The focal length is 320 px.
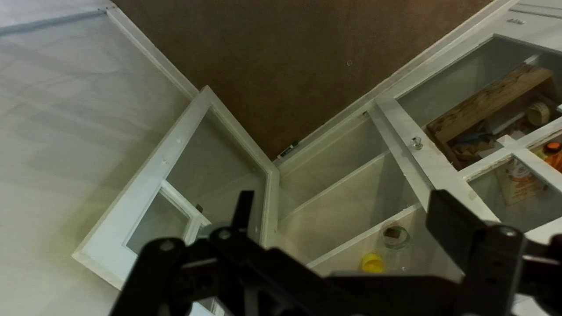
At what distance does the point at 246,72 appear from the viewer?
1290mm

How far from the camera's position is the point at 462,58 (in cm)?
113.3

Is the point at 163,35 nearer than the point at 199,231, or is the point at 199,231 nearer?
the point at 199,231

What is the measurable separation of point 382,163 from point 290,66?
533mm

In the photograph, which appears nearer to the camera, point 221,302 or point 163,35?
point 221,302

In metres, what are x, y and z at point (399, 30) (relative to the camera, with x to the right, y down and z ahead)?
(0.434, -0.484, 1.201)

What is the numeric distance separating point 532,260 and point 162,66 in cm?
124.8

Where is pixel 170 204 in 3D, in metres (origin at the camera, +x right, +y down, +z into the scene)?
(-0.264, 0.105, 0.752)

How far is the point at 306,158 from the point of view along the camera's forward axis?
4.631 ft

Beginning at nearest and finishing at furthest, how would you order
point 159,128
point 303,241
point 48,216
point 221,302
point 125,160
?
point 221,302
point 48,216
point 125,160
point 159,128
point 303,241

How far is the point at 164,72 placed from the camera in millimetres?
1182

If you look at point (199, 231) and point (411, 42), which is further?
point (411, 42)

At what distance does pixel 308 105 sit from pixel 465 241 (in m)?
1.27

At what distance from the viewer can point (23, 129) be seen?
1.955 ft

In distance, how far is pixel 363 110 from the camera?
1.31 m

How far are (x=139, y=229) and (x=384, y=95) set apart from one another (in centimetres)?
100.0

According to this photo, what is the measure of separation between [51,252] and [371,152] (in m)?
1.02

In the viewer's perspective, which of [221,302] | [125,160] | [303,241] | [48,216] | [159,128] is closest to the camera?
[221,302]

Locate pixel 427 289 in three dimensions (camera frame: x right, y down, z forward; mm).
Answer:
(40, 36, 90)

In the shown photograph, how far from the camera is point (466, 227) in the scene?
127mm

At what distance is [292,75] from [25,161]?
3.109ft

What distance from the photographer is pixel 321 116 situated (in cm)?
140.0

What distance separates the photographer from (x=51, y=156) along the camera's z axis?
1.994ft
